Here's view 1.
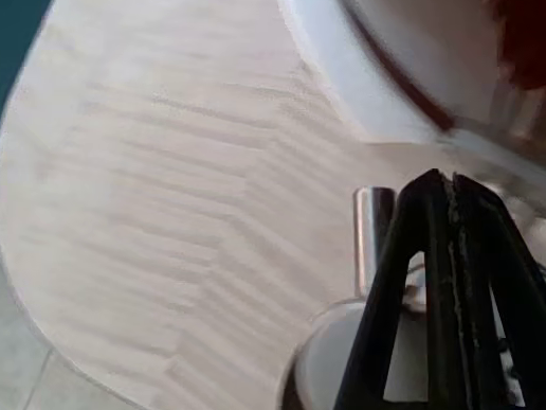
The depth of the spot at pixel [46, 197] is 470mm.
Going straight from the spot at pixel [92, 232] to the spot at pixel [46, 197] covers 43mm.
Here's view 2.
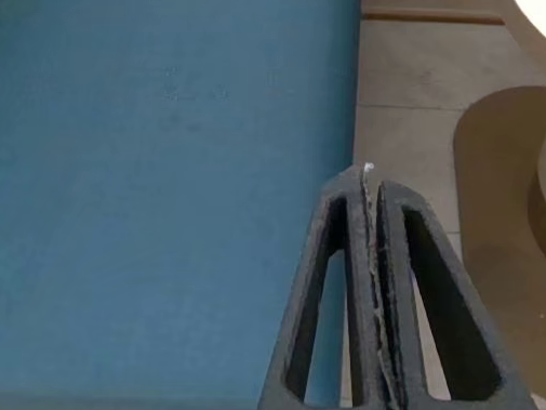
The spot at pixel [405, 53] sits 1631mm from the camera.
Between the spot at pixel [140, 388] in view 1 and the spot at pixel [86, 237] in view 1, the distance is 102mm.
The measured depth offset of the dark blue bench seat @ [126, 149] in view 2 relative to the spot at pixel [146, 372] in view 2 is 172mm.
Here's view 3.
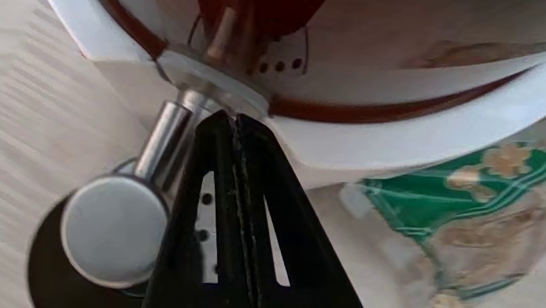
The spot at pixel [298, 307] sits 79mm from the camera.
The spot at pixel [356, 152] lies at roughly 146mm from the camera.
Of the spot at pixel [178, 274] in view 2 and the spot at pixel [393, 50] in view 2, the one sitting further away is the spot at pixel [393, 50] in view 2.
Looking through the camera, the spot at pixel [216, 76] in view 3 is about 122mm away.
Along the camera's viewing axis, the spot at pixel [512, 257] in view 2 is 1217mm out.
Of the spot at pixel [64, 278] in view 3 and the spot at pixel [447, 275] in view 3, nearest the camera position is the spot at pixel [64, 278] in view 3.
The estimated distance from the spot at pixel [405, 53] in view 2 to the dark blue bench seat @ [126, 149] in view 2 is 1042mm.
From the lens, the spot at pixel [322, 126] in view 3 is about 146mm away.
